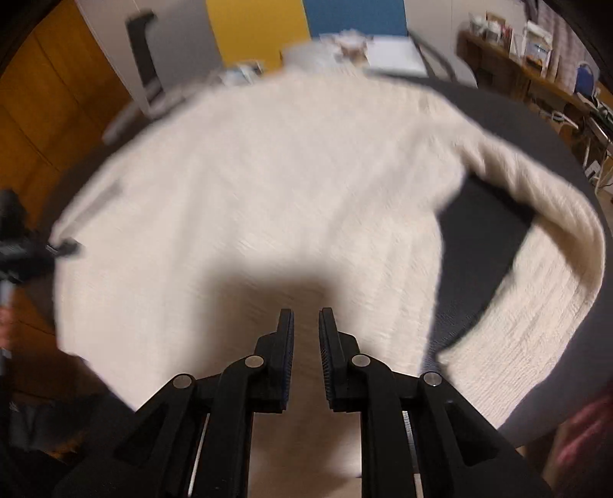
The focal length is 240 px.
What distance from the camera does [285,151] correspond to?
250 mm

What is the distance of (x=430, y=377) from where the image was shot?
0.207 feet

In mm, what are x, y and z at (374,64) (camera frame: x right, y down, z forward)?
(223, -600, 528)

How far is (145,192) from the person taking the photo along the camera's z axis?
285 mm

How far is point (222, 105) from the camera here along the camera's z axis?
340 mm

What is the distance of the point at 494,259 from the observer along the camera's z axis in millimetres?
166

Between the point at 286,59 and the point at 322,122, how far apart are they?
69.2 cm

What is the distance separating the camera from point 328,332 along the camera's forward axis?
0.306 feet

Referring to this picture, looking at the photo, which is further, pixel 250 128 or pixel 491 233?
pixel 250 128

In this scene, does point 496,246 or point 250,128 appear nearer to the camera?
point 496,246

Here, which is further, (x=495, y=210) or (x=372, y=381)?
(x=495, y=210)

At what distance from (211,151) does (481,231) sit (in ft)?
1.110

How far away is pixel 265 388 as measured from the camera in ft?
0.224

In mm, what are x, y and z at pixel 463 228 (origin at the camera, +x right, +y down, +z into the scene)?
(151, -26, 183)

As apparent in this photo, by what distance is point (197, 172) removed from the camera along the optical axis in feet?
0.880

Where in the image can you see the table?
(517, 126)

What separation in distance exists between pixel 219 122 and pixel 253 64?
2.274 feet

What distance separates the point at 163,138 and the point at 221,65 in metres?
0.730

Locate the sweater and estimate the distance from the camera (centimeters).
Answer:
(287, 172), 23.4 centimeters
